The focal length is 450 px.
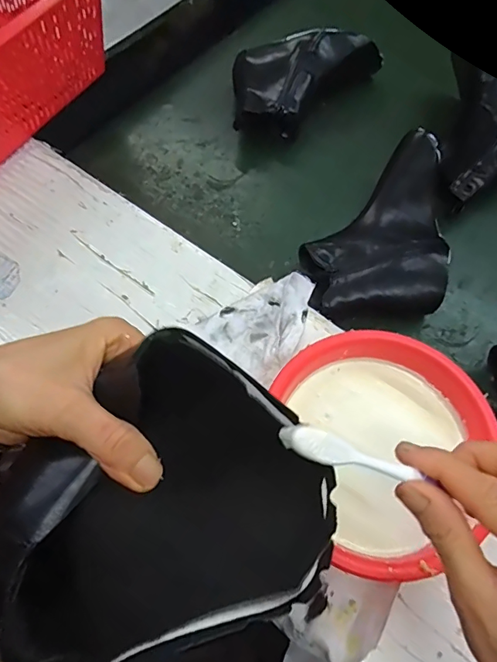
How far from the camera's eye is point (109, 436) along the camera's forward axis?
0.221m

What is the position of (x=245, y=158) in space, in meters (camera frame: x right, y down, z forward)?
(-0.004, -0.249, 0.651)

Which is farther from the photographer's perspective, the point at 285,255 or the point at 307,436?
the point at 285,255

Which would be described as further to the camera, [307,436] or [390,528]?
[390,528]

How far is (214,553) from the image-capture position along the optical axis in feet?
0.768

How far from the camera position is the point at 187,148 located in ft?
2.147

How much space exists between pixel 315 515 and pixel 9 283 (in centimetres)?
44.2

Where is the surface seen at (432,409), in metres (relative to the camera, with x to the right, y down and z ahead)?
(0.168, 0.072, 0.411)

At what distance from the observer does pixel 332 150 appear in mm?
648

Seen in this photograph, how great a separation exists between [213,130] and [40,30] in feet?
0.810

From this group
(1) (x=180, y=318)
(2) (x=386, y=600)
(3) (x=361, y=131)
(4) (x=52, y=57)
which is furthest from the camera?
(3) (x=361, y=131)

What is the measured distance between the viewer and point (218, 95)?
0.703 m

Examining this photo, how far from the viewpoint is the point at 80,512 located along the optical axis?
0.730ft

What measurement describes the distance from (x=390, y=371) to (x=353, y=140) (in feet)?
1.274

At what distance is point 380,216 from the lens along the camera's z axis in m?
0.558

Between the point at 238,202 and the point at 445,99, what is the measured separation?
0.370m

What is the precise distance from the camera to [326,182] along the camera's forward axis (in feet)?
2.061

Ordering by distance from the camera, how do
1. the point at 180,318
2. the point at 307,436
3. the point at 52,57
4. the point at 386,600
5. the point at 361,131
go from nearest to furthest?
the point at 307,436 < the point at 386,600 < the point at 180,318 < the point at 52,57 < the point at 361,131

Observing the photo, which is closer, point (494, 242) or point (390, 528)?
point (390, 528)

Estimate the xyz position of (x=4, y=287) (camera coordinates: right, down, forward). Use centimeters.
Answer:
(-27.7, -4.9, 51.1)

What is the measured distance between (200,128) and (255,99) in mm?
98

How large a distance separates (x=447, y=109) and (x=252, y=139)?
297mm

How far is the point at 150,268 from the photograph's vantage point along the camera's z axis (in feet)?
1.691
